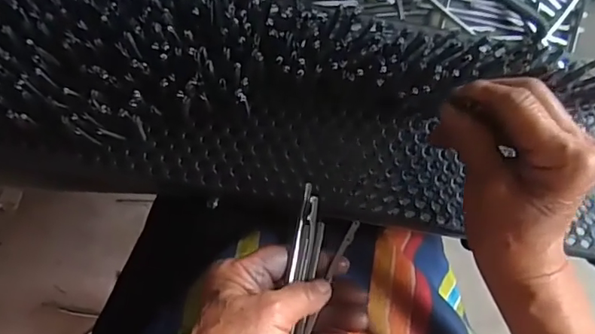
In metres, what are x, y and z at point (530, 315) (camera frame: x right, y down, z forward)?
(0.133, 0.086, 0.299)

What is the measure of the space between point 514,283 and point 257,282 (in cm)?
14.9

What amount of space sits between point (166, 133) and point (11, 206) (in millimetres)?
712

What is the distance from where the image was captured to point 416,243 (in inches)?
19.07

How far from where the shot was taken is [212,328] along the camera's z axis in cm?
27.6

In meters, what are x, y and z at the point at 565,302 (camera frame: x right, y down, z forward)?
(0.152, 0.078, 0.300)

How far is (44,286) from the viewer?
0.901 meters

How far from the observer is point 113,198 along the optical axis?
0.945 metres

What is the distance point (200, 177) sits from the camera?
14.17 inches

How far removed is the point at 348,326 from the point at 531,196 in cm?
13.8

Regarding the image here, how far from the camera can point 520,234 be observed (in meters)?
0.287

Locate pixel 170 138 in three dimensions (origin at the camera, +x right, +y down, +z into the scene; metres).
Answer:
(-0.088, -0.019, 0.360)

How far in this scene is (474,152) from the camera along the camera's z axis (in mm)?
307

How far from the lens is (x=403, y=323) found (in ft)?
1.440

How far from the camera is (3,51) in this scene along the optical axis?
0.319 m

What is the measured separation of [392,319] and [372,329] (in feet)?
0.068

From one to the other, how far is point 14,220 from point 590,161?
93.3 centimetres

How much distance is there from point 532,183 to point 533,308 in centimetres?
7.5
